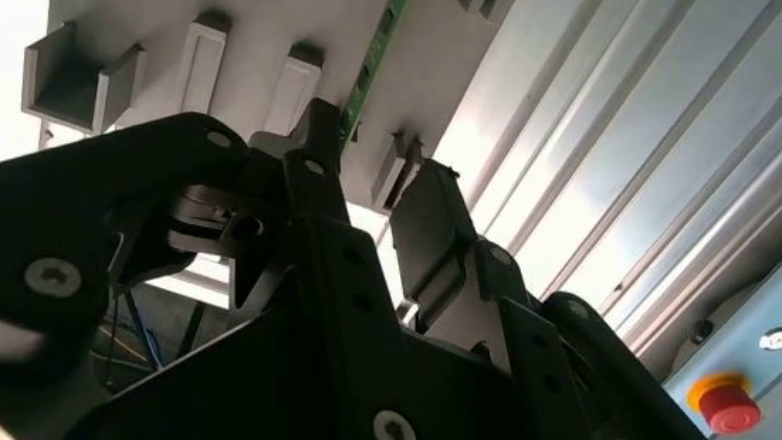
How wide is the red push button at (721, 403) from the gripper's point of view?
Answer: 2.9 cm.
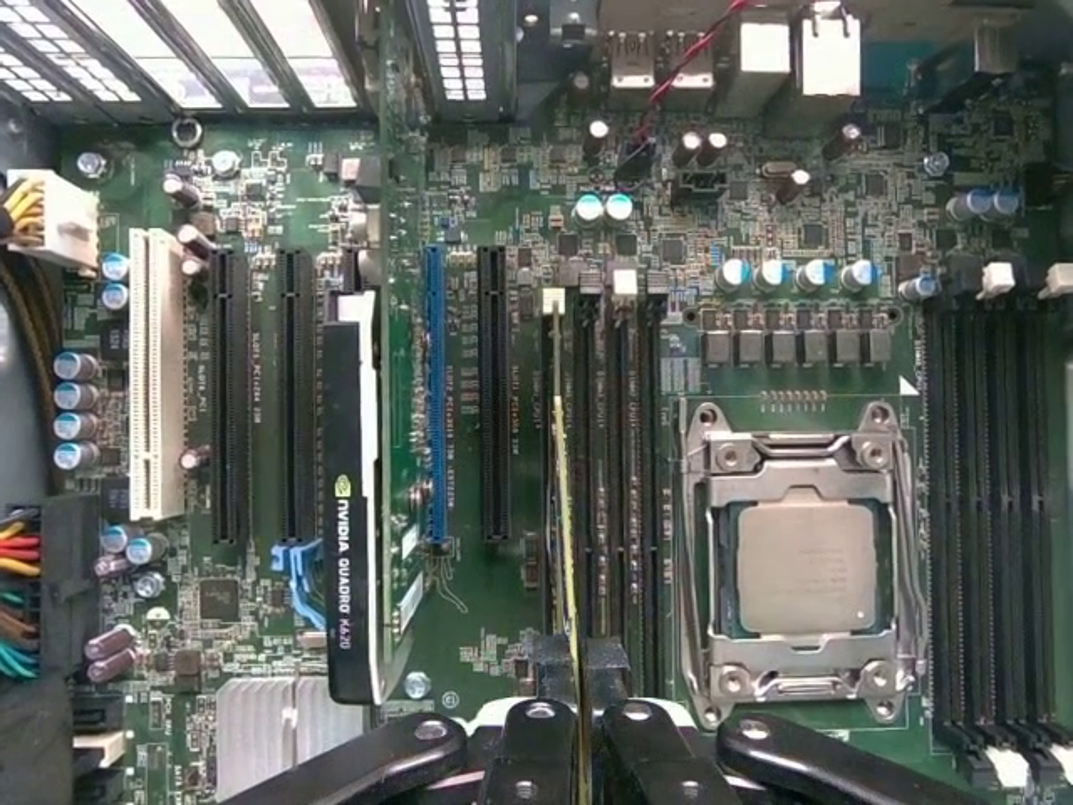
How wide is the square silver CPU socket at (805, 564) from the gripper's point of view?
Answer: 4.4 cm.
